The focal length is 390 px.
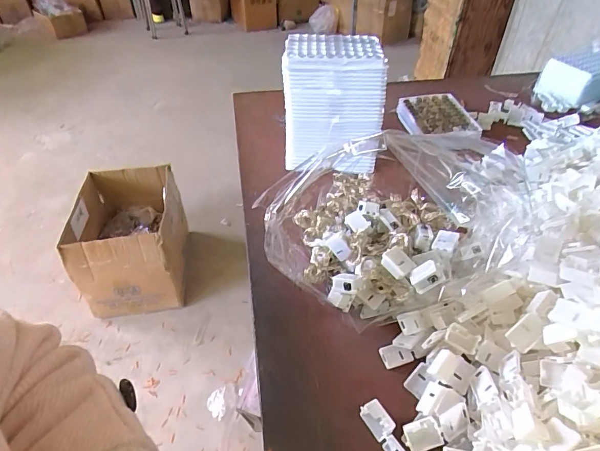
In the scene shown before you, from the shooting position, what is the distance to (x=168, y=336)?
3.928 feet

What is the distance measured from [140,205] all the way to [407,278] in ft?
4.018

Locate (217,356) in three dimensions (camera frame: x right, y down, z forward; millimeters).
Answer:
(-242, 385, 1141)

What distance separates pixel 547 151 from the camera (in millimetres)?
494

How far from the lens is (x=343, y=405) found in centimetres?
32.8

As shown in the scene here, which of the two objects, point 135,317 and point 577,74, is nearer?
point 577,74

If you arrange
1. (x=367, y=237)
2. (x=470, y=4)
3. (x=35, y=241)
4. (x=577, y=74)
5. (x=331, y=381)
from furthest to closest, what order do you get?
(x=35, y=241), (x=470, y=4), (x=577, y=74), (x=367, y=237), (x=331, y=381)

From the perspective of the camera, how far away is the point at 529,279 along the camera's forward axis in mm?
336

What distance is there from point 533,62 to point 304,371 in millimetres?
1212

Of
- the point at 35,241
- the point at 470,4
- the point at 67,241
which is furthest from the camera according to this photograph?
the point at 35,241

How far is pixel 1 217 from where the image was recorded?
158.1 cm

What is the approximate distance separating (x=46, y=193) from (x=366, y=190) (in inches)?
66.90

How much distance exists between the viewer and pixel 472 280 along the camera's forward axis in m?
0.357

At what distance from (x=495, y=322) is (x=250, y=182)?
0.371 meters

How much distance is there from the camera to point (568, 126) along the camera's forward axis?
65.1 centimetres

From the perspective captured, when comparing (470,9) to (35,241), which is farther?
(35,241)

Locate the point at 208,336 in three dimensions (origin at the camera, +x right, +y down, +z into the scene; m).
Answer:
(-0.277, 0.337, 1.179)

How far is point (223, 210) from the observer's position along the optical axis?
1.648 metres

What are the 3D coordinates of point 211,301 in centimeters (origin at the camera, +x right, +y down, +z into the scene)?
(-29.2, 24.9, 128.2)

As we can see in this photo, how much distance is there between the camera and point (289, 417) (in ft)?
1.067

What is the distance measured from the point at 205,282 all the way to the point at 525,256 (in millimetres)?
1172

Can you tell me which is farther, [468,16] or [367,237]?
[468,16]

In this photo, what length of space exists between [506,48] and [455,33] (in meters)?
0.169
